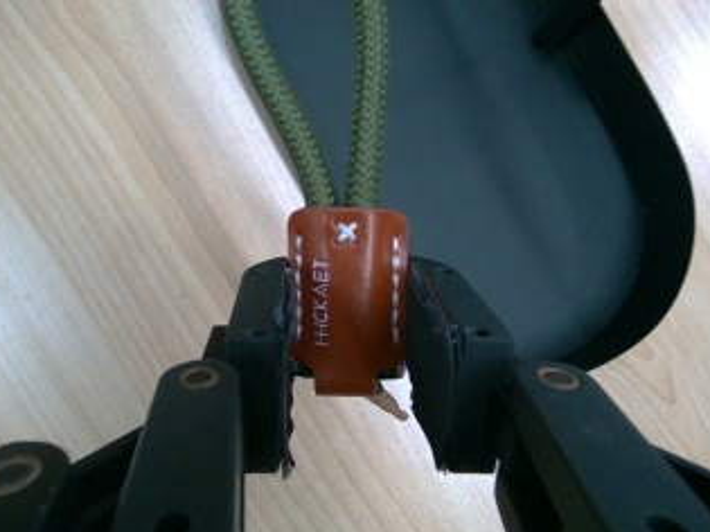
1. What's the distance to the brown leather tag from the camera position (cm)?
9.1 cm
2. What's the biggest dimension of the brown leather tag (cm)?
3.5 cm
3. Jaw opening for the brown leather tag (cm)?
2.0 cm
